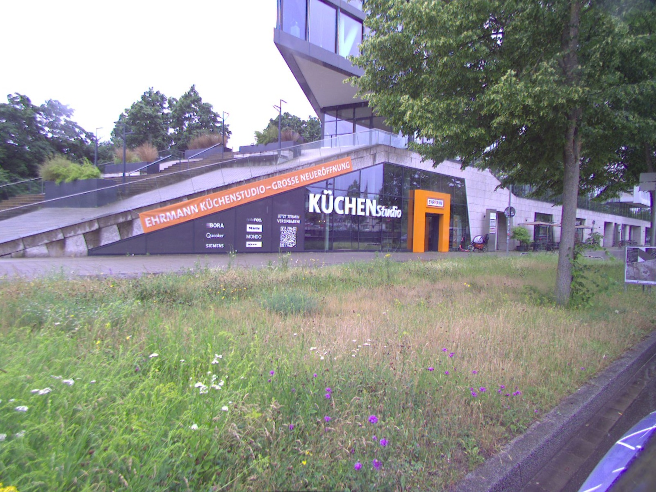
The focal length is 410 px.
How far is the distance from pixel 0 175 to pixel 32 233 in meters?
24.3

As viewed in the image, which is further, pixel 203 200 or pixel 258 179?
pixel 258 179

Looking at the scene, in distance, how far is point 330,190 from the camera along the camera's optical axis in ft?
71.8

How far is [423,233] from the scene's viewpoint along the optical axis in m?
27.4

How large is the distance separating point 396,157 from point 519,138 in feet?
53.4

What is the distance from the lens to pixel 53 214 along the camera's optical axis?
14.1 meters

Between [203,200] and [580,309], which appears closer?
[580,309]

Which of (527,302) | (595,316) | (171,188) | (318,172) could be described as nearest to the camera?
(595,316)

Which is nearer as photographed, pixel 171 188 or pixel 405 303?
pixel 405 303

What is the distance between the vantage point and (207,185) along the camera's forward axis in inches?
737

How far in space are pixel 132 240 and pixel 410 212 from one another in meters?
17.9

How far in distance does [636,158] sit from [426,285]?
449 inches

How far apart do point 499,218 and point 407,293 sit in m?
34.9

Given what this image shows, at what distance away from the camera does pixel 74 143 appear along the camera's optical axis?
1525 inches

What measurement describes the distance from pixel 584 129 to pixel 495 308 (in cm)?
357

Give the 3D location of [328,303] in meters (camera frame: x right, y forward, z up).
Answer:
(0.00, 6.94, -0.94)

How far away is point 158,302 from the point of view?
6046 mm

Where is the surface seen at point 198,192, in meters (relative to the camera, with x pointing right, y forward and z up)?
(-5.59, 17.20, 2.22)

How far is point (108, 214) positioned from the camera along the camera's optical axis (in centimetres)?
1509

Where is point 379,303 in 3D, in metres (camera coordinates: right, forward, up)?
(0.88, 7.15, -0.96)

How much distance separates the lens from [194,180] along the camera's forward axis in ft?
67.7

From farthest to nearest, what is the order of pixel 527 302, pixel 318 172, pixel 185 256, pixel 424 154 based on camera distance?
1. pixel 318 172
2. pixel 185 256
3. pixel 424 154
4. pixel 527 302

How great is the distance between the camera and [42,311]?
13.9 ft
